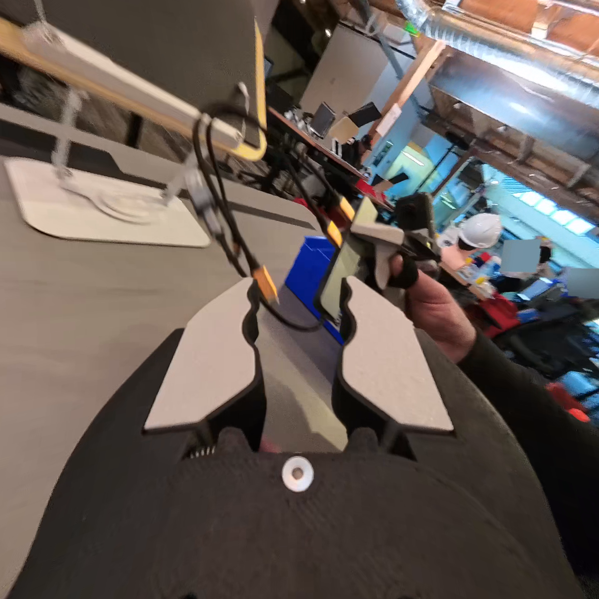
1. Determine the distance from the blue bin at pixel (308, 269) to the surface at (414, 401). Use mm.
Around 392 mm.
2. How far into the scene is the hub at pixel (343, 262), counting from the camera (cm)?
I'd estimate 22.3 cm.
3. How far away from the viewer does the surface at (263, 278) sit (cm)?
Estimated at 14.9 cm.
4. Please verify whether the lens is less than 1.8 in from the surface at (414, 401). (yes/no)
no
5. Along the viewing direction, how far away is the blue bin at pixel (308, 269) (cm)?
Looks like 44.9 cm.
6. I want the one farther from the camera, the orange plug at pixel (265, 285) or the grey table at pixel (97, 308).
The grey table is more distant.
